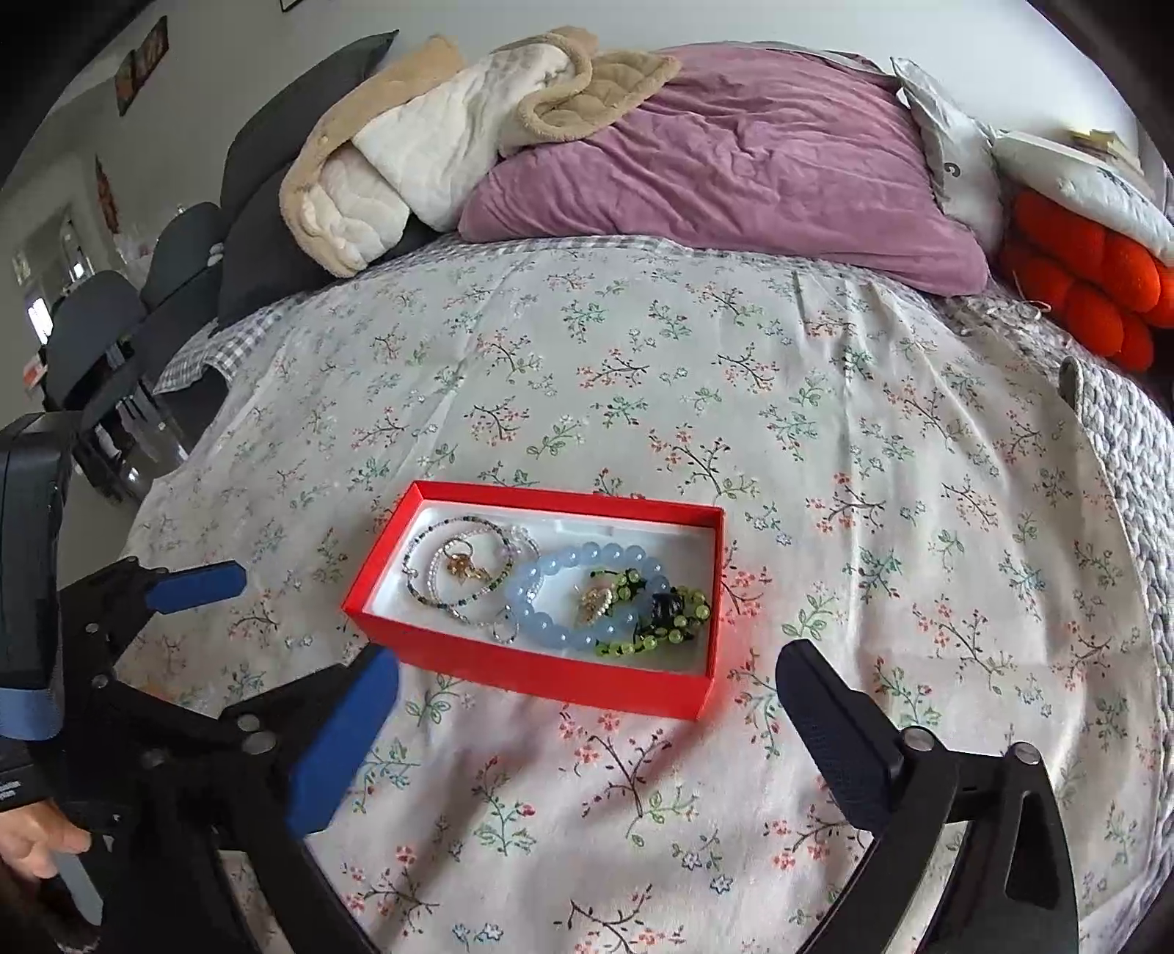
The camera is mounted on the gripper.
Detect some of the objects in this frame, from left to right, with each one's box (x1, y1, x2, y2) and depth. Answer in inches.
1. red box: [342, 481, 724, 719], 7.5 in
2. thin beaded bracelet: [425, 525, 542, 644], 9.7 in
3. blue bead bracelet: [504, 542, 670, 652], 8.0 in

